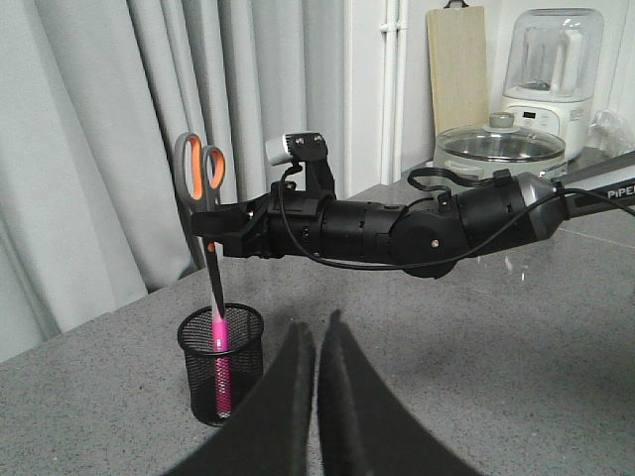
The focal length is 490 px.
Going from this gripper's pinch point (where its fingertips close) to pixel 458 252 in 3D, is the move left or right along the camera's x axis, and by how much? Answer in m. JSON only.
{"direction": "right", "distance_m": 0.111}

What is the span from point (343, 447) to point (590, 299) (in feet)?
2.43

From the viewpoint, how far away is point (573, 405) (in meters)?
0.53

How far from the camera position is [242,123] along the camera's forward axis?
0.83 m

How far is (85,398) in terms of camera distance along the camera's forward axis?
0.55 m

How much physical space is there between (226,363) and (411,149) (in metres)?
0.85

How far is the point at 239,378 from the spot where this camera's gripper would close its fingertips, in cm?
43.0

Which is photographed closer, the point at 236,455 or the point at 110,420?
the point at 236,455

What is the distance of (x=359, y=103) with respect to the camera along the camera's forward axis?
1.02 m

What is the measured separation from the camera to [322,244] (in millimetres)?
428

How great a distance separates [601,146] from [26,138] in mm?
1302

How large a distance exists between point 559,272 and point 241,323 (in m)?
0.52

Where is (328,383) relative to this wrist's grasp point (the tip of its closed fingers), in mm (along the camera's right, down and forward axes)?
(2, -2, -24)

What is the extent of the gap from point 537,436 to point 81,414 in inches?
18.64

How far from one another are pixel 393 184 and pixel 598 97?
2.030 feet

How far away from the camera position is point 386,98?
107.9cm

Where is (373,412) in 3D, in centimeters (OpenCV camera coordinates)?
(0.9, 3.0, 7.7)

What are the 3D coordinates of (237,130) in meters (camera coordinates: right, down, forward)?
(-0.137, -0.150, 0.834)

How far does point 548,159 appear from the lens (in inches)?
33.78

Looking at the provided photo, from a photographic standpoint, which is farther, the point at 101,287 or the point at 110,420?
the point at 101,287

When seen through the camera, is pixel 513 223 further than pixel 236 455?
Yes

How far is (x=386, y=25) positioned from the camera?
1018 millimetres

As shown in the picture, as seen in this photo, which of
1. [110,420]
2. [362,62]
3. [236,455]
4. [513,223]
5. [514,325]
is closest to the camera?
[236,455]

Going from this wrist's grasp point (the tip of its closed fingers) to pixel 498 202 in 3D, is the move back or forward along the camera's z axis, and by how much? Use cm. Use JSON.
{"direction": "forward", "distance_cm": 26.3}

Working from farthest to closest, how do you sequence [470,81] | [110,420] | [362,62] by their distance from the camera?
[470,81]
[362,62]
[110,420]

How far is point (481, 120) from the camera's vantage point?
1347 millimetres

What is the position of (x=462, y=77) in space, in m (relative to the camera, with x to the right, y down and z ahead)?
(0.370, -0.359, 1.256)
